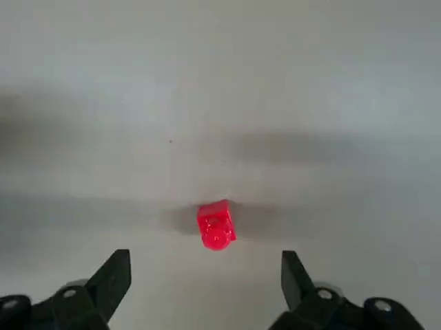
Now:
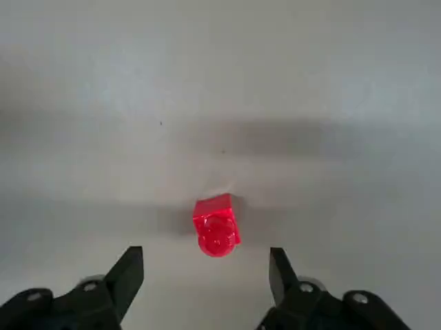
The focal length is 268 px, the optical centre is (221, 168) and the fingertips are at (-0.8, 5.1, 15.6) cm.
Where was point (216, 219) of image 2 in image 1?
[216, 219]
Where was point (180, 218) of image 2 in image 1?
[184, 218]
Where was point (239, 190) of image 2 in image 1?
[238, 193]
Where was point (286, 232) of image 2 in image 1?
[285, 229]
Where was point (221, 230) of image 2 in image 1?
[220, 228]
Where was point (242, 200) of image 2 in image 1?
[239, 203]
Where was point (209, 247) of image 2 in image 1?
[210, 242]
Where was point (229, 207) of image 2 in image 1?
[226, 210]
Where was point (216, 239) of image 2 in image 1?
[216, 235]
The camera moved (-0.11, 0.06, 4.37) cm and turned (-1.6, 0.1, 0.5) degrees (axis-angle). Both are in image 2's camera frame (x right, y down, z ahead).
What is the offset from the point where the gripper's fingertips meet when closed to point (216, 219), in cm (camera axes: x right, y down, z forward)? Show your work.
Same point in image 1: (216, 219)
Lens distortion: small
Corrected for the turn = (216, 219) rotated by (1.6, -0.1, -0.5) degrees = (216, 211)
Disparity in y = 211 − 219 = -8 px, too small to triangulate
Depth ≈ 20.0 cm
Right of the camera = (x − centre x) × depth / focal length = (216 − 221) × 20.0 / 268 = -0.4 cm
Down from the camera = (y − centre y) × depth / focal length = (219 − 168) × 20.0 / 268 = 3.8 cm
Offset = (right, down, depth) − fingertips = (-0.4, 3.8, 20.0) − (-0.8, 5.1, 15.6) = (0.4, -1.3, 4.4) cm
Would the fingertips close on that exact spot? no
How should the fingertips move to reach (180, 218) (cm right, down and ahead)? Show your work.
Same point in image 1: (184, 218)
Lens distortion: small
Corrected for the turn = (184, 218) rotated by (1.6, -0.1, -0.5) degrees = (184, 211)
Disparity in y = 211 − 218 = -7 px, too small to triangulate
Depth ≈ 23.9 cm
Right of the camera = (x − centre x) × depth / focal length = (180 − 221) × 23.9 / 268 = -3.7 cm
Down from the camera = (y − centre y) × depth / focal length = (218 − 168) × 23.9 / 268 = 4.5 cm
Offset = (right, down, depth) − fingertips = (-3.7, 4.5, 23.9) − (-0.8, 5.1, 15.6) = (-2.9, -0.6, 8.3) cm
Would the fingertips close on that exact spot? no
